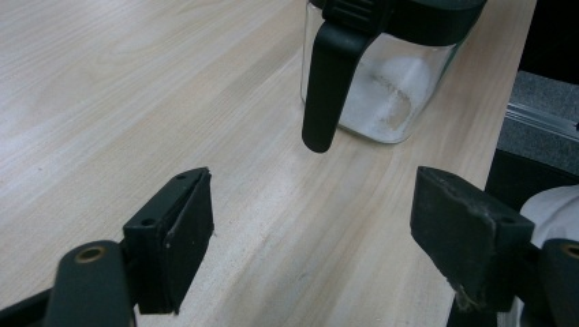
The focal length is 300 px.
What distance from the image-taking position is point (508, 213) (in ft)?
0.226

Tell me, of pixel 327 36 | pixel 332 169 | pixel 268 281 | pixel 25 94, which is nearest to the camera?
pixel 327 36

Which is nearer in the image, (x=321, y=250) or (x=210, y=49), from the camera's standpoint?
(x=321, y=250)

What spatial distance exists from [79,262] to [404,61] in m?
0.132

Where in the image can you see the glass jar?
[389, 82]

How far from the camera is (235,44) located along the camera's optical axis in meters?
0.228

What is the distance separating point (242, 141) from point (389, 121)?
0.271ft

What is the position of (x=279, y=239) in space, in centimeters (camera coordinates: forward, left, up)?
(13.9, 0.5, -3.5)

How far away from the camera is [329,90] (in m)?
0.117

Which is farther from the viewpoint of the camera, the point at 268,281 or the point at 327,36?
the point at 268,281

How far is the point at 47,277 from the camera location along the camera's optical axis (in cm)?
12.6

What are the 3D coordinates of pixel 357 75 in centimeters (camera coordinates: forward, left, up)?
(14.2, -3.2, 4.2)

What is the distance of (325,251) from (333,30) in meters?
0.094

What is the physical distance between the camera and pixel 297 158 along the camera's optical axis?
0.167 meters

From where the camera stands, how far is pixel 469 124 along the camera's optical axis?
0.607 feet

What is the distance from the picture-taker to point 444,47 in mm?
117

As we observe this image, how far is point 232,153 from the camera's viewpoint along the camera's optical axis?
16.8 cm

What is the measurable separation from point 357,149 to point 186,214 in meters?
0.119
